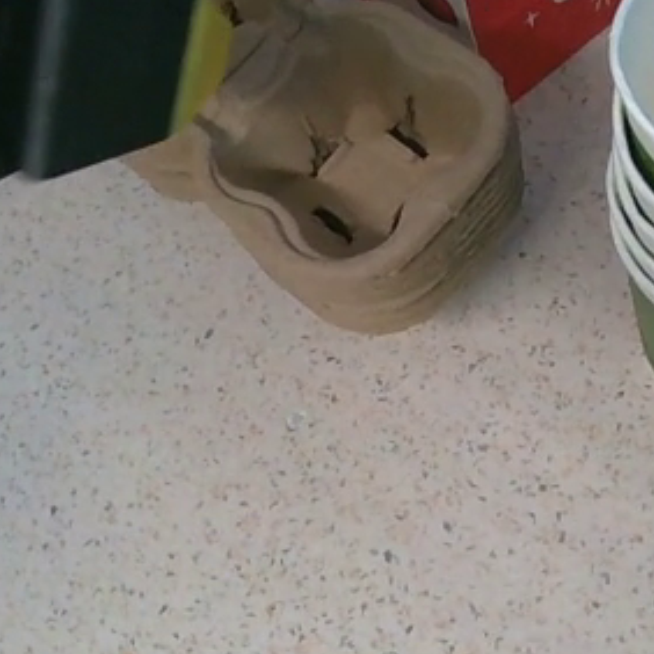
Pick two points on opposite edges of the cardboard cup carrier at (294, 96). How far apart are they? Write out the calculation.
True size: about 10.1 cm
Edge pixels: (209, 207), (370, 0)
Apparent size = sqrt((370 - 209)^2 + (207 - 0)^2) = 262 px
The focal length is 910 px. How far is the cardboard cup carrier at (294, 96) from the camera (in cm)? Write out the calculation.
Distance = focal length * true size / apparent size = 910 * 10.1 / 262 = 35.1 cm
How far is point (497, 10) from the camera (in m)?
0.381
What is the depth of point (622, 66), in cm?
21.9
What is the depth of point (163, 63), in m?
0.210
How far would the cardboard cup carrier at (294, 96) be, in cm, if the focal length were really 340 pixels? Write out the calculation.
Distance = focal length * true size / apparent size = 340 * 10.1 / 262 = 13.1 cm
